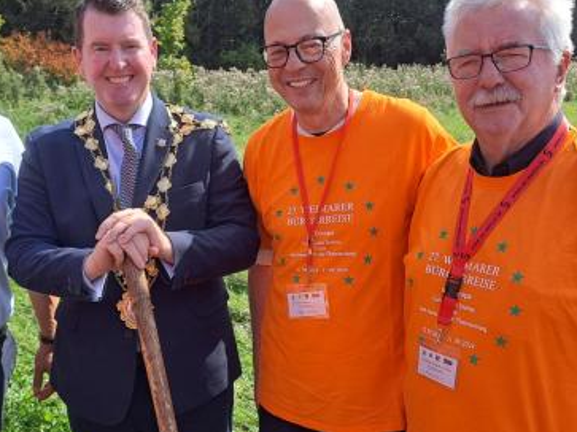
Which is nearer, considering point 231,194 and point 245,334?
point 231,194

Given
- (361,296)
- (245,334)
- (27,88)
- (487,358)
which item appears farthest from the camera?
(27,88)

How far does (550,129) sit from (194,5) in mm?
39108

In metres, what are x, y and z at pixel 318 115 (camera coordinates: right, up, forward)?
(0.10, 0.34, 2.45)

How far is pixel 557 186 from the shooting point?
1798 mm

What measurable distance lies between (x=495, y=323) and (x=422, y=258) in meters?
0.32

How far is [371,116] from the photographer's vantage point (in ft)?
8.18

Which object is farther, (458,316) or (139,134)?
(139,134)

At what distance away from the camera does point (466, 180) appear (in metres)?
2.04

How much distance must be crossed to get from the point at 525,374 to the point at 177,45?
24397 millimetres

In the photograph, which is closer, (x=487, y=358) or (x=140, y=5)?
(x=487, y=358)

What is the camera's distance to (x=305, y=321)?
2.38 meters

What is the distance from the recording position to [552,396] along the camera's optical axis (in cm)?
177

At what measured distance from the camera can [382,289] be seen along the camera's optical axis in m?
2.34

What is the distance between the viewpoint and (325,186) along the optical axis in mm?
2430

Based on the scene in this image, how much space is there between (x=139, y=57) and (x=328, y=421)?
1354mm

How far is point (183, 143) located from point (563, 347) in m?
1.39

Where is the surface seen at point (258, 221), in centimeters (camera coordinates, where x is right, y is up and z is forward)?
(-11, -2, 261)

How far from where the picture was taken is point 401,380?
2.34 meters

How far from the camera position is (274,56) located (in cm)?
243

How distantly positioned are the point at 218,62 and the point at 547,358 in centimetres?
3775

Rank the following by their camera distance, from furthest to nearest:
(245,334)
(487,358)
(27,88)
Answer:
(27,88) → (245,334) → (487,358)

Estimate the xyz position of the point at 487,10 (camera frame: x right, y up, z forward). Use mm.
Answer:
(493, 512, 1864)
